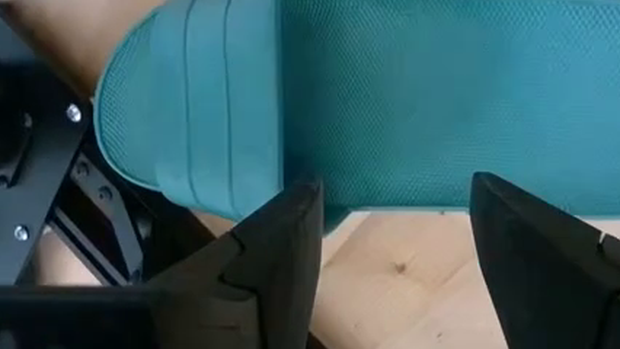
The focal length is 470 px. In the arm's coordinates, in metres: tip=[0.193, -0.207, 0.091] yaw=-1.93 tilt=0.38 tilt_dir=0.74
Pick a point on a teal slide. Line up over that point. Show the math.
Teal slide: at (382, 89)
Spot straight below the gripper: (436, 124)
Error right in the image: about -0.021 m
Error up in the image: about 0.013 m
Image right, in the arm's axes = (cos(yaw), sin(yaw)) = (cos(-1.93), sin(-1.93)) = (-0.352, -0.936)
Image up, in the arm's axes = (-sin(yaw), cos(yaw)) = (0.936, -0.352)
Move = error right * image right + error up * image up = -0.021 * (-0.352, -0.936) + 0.013 * (0.936, -0.352) = (0.020, 0.015) m
Goal = tip + move = (0.193, -0.207) + (0.020, 0.015) = (0.213, -0.192) m
Distance to move = sqrt(0.020^2 + 0.015^2) = 0.025 m
Lined up before the move (within 0.02 m)? 0.025 >= 0.02, so no
